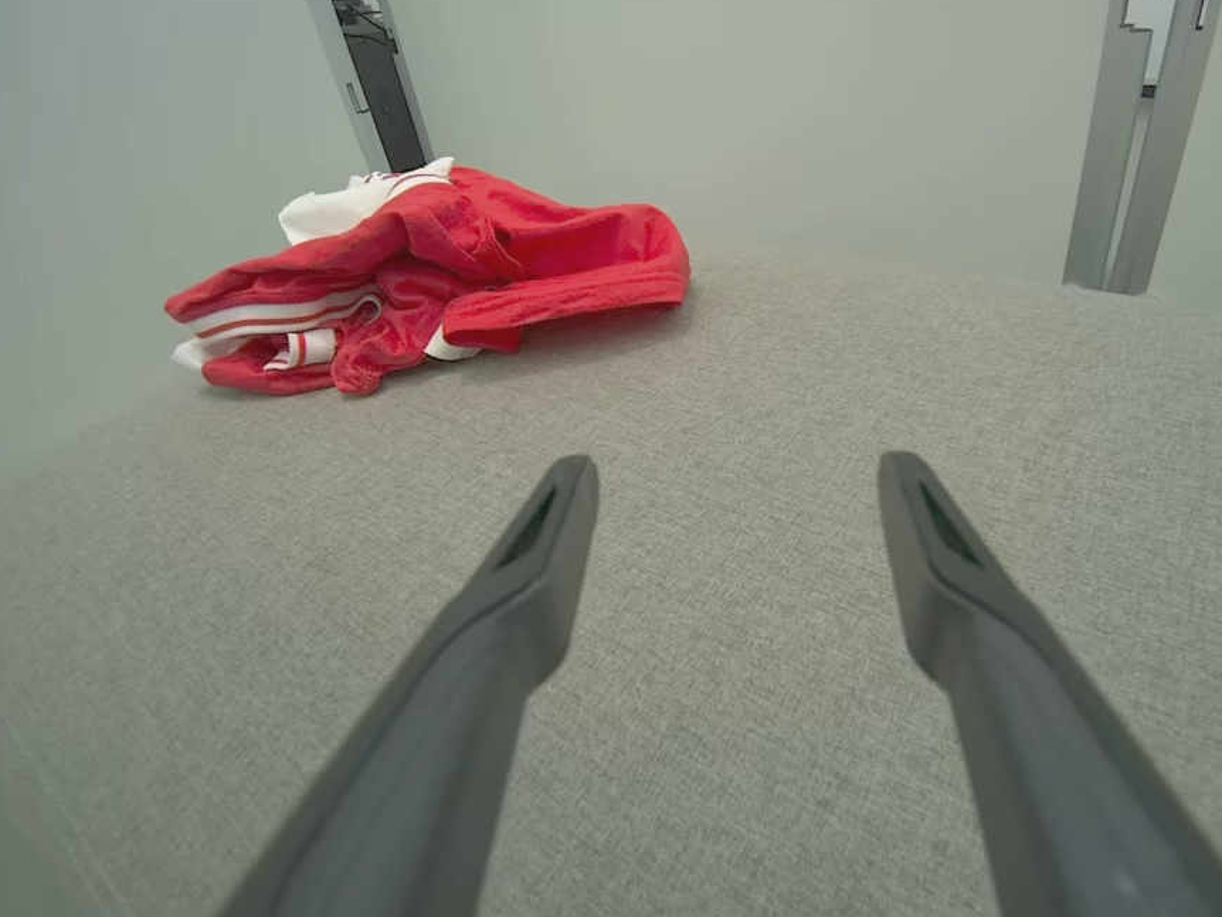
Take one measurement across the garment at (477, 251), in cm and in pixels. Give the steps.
Physical size ≈ 26.4 cm
Opposite edges: (194, 333), (637, 205)
Apparent size = √((637 − 194)² + (333 − 205)²) = 461 px
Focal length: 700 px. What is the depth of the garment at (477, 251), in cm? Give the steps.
Depth = focal length × physical size / apparent size = 700 × 26.4 / 461 = 40.1 cm
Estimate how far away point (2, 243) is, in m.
0.652
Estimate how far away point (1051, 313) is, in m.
0.382
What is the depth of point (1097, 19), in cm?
57.7
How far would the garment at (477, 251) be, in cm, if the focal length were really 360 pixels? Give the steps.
Depth = focal length × physical size / apparent size = 360 × 26.4 / 461 = 20.6 cm
